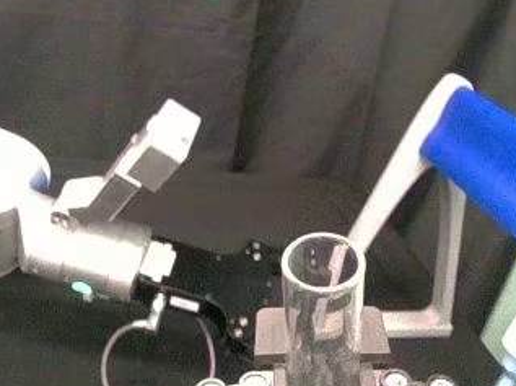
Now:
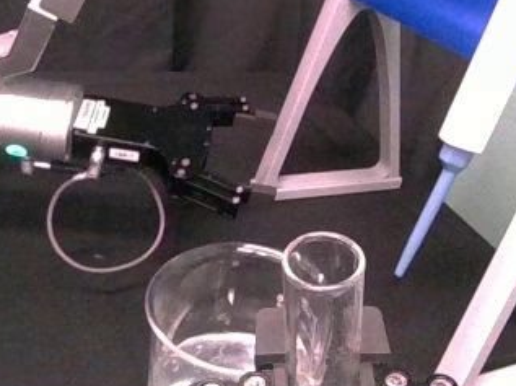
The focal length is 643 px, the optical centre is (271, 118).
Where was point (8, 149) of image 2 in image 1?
[75, 285]
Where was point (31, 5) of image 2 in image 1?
[118, 170]
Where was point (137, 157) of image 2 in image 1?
[197, 307]
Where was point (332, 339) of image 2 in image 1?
moved
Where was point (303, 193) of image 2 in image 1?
hidden
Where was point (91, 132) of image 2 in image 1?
[156, 280]
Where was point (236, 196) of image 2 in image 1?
hidden
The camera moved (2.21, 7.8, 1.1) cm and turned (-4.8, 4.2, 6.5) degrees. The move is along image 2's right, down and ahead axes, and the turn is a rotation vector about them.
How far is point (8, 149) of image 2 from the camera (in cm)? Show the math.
In image 1: (75, 285)
Lens distortion: small
Corrected for the turn = (75, 285) rotated by (4.8, -4.2, -6.5) degrees = (44, 256)
Shift in y = 256 − 149 = 107 px
Pixels from centre = 256 − 118 = 138 px
Depth = (focal length × move down − pixels from centre × move ahead) / shift = (643 × 7.8 − 138 × 1.1) / 107 = (5015.4 − 151.8) / 107 = 4863.6 / 107 = 45.5 cm
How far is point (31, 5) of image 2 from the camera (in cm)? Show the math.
In image 1: (118, 170)
Lens distortion: small
Corrected for the turn = (118, 170) rotated by (4.8, -4.2, -6.5) degrees = (72, 137)
Shift in y = 137 − 5 = 132 px
Pixels from centre = 137 − 118 = 19 px
Depth = (focal length × move down − pixels from centre × move ahead) / shift = (643 × 7.8 − 19 × 1.1) / 132 = (5015.4 − 20.9) / 132 = 4994.5 / 132 = 37.8 cm
